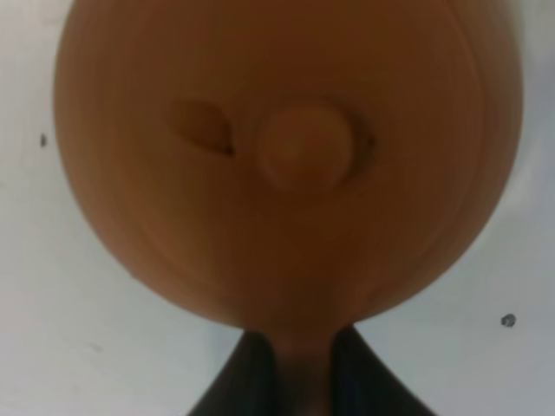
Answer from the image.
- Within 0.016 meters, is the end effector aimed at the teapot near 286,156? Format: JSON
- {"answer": false}
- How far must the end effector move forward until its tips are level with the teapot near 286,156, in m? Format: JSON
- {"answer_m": 0.03}
